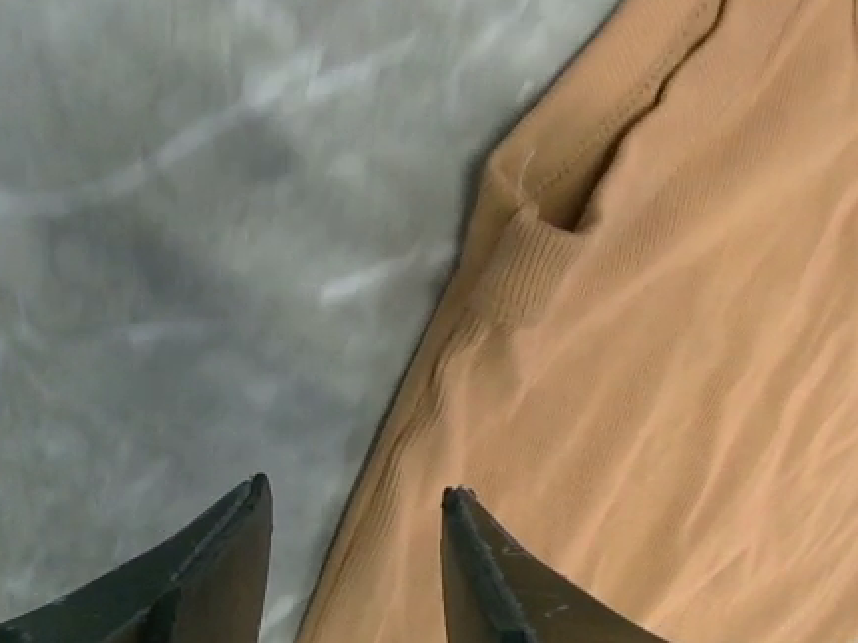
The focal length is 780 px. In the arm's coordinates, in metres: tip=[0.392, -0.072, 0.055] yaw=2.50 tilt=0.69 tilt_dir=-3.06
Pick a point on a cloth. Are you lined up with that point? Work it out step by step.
Cloth: pixel (721, 355)
Going straight down, the gripper lands at: (264, 414)
Gap right in the image: about 0.162 m
Gap up in the image: about -0.014 m (measured parallel to the ground, though from here the point appears above the landing spot)
Image right, in the arm's axes = (cos(yaw), sin(yaw)) = (cos(2.50), sin(2.50)) = (-0.801, 0.598)
Image up, in the arm's axes = (-sin(yaw), cos(yaw)) = (-0.598, -0.801)
Move = gap right * image right + gap up * image up = 0.162 * (-0.801, 0.598) + (-0.014) * (-0.598, -0.801) = (-0.121, 0.108) m
Goal = tip + move = (0.392, -0.072) + (-0.121, 0.108) = (0.271, 0.036) m
Distance to move = sqrt((-0.121)^2 + 0.108^2) = 0.162 m
Lined up (within 0.02 m)? 0.162 >= 0.02, so no
